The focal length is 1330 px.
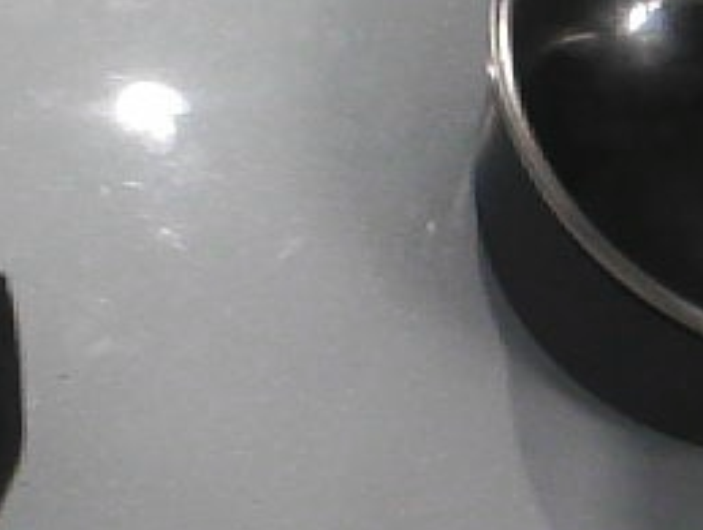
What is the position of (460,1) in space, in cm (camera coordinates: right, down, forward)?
(3.7, -8.9, 44.3)

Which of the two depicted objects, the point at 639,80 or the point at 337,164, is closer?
the point at 639,80

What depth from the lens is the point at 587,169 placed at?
323 mm

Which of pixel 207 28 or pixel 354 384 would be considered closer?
pixel 354 384

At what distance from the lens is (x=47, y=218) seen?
405 millimetres

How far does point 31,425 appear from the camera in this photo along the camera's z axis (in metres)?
0.380

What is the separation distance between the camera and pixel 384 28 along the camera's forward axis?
437 mm

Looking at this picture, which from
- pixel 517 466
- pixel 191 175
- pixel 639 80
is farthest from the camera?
pixel 191 175

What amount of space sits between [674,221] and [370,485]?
118 mm

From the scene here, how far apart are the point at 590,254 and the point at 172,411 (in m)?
0.133

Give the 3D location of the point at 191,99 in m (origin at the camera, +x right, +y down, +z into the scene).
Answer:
(-0.051, -0.052, 0.423)

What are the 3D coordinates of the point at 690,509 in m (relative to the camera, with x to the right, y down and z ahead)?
(0.095, 0.067, 0.381)

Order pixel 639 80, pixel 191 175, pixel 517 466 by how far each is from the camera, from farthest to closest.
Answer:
pixel 191 175
pixel 517 466
pixel 639 80

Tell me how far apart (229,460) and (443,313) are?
74 millimetres

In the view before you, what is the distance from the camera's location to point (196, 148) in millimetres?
416

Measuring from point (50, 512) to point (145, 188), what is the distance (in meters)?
0.096

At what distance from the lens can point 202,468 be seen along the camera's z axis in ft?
1.243

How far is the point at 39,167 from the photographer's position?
0.411 metres

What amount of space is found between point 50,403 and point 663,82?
0.189 meters

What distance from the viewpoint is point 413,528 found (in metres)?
0.376

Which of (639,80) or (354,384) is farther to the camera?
(354,384)

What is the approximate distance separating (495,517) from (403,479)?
0.089ft

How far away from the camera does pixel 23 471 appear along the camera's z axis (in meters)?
0.376
